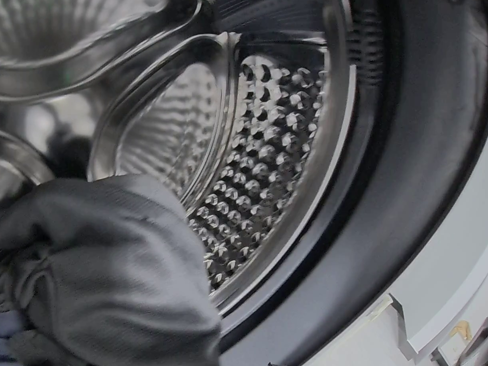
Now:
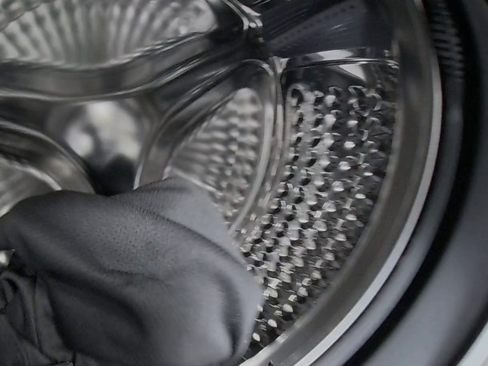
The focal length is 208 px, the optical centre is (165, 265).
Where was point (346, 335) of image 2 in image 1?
[258, 290]
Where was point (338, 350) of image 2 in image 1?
[252, 301]
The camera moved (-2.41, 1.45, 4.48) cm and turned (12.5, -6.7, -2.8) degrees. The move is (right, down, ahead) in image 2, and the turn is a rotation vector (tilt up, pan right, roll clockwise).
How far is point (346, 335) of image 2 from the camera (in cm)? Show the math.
Same point in image 1: (258, 290)
Lens distortion: too large to triangulate
Estimated depth ≈ 11.1 cm
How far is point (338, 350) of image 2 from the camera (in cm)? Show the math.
Same point in image 1: (252, 301)
Lens distortion: too large to triangulate
Estimated depth ≈ 11.1 cm
